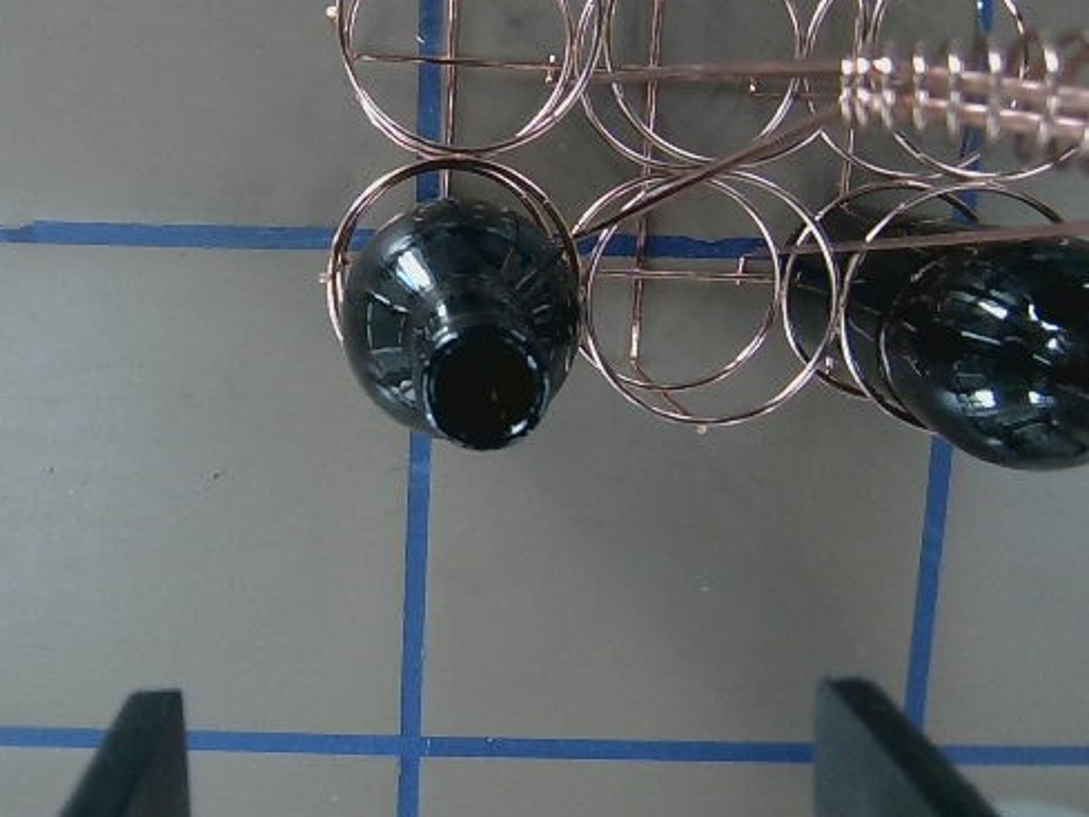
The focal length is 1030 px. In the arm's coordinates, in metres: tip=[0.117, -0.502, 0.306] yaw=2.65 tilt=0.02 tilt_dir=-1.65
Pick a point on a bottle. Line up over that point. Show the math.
Bottle: pixel (459, 323)
Spot straight below the gripper: (450, 401)
Error right in the image ≈ -0.003 m
Error up in the image ≈ 0.055 m
Image right, in the arm's axes = (cos(yaw), sin(yaw)) = (cos(2.65), sin(2.65)) = (-0.882, 0.472)
Image up, in the arm's axes = (-sin(yaw), cos(yaw)) = (-0.472, -0.882)
Move = error right · image right + error up · image up = -0.003 · (-0.882, 0.472) + 0.055 · (-0.472, -0.882) = (-0.023, -0.050) m
Goal = tip + move = (0.117, -0.502) + (-0.023, -0.050) = (0.094, -0.552) m
Length of the move = √((-0.023)² + (-0.050)²) = 0.055 m
Already lined up (within 0.02 m)? 0.055 ≥ 0.02, so no
